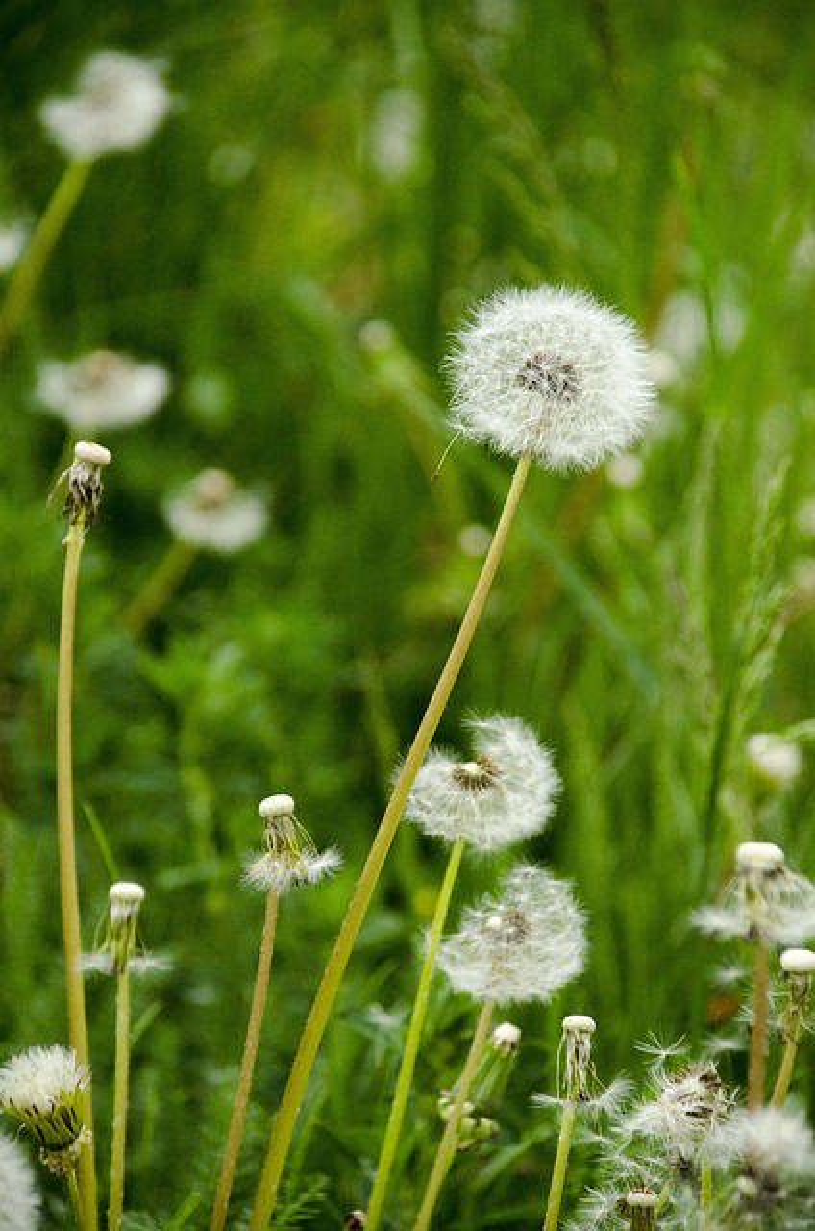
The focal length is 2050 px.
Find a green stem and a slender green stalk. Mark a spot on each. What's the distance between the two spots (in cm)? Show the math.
Green stem: pixel (120, 1101), depth ≈ 47.5 cm
Slender green stalk: pixel (68, 856), depth ≈ 47.5 cm
Offset across the image ≈ 5.8 cm
Depth offset = 47.5 − 47.5 = 0.0 cm
Distance = √(offset across the image² + depth offset²) = √(5.8² + 0.0²) = 5.8 cm
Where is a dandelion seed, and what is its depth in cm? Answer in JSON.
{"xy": [550, 377], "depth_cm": 46.9}
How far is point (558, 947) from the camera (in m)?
0.500
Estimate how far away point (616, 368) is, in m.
0.476
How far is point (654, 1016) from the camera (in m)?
0.620
